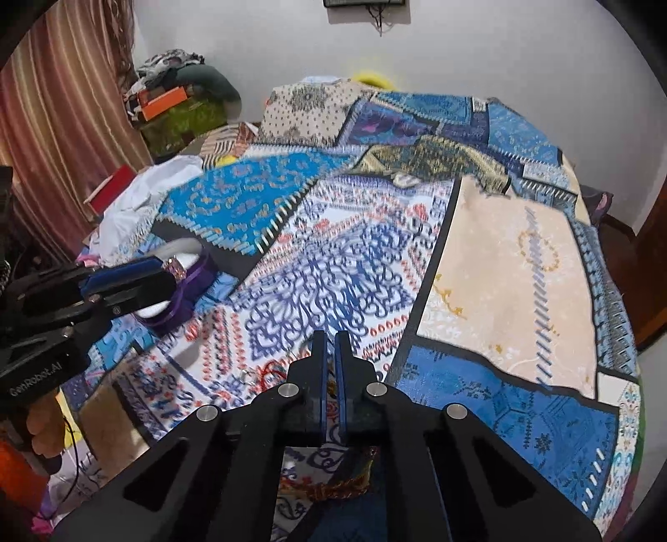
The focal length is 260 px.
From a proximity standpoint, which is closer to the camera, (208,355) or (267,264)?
(208,355)

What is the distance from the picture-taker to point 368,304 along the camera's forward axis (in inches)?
6.26

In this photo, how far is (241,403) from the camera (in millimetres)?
126

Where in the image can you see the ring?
(177,267)

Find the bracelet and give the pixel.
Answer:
(338,488)

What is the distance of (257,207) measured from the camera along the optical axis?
0.295 metres

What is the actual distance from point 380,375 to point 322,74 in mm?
1556

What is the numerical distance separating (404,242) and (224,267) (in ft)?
0.586

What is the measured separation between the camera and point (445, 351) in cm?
13.2

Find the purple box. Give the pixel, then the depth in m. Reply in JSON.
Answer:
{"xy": [184, 300], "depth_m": 0.208}

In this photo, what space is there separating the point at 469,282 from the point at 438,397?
0.300 feet

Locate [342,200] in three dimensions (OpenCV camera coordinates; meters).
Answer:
(0.020, -0.083, 0.278)

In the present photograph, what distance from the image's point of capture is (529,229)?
210 millimetres

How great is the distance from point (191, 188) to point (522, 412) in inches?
17.21

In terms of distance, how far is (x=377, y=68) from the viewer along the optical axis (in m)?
1.012

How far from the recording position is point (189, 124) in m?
1.223

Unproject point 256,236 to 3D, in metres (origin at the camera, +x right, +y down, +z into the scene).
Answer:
(-0.074, -0.043, 0.271)

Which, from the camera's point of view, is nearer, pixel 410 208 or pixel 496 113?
pixel 410 208

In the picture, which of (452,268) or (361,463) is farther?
(452,268)

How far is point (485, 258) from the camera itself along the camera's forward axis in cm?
18.4
